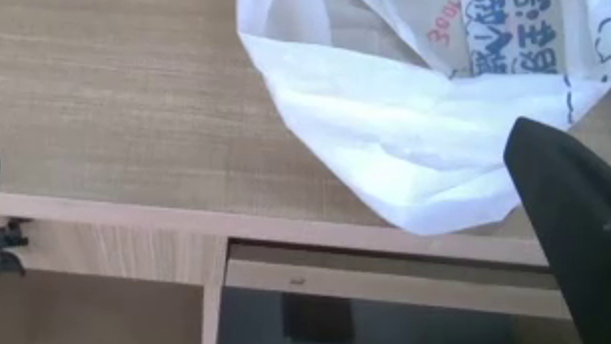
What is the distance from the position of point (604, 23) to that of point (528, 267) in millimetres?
176

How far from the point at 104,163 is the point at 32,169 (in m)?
0.045

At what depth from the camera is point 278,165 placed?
425 mm

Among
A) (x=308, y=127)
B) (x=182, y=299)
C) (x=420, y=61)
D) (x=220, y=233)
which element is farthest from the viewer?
(x=182, y=299)

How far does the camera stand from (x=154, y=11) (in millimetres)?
484

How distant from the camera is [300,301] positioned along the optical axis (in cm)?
114.1

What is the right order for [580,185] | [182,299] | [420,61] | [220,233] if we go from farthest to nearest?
1. [182,299]
2. [420,61]
3. [220,233]
4. [580,185]

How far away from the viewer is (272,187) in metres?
0.415

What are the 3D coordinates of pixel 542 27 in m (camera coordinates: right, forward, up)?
(0.161, 0.494, 0.100)

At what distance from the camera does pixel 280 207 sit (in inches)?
16.06

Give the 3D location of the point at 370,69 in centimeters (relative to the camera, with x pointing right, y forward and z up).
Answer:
(3.3, 36.2, 5.4)

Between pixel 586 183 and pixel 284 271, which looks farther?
pixel 284 271

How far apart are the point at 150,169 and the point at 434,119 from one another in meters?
0.170

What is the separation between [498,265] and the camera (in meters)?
0.514

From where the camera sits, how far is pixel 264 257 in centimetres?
49.1

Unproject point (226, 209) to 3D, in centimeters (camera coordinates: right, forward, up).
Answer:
(-4.8, 40.0, -2.3)

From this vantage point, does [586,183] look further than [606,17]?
No

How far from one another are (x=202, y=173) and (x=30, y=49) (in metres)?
0.160

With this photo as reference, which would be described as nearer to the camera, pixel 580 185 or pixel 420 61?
pixel 580 185

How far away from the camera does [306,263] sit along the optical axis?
49.8 centimetres

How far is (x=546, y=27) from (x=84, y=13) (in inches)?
12.89

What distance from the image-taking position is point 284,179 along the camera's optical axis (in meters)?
0.420

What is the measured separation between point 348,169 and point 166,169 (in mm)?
113
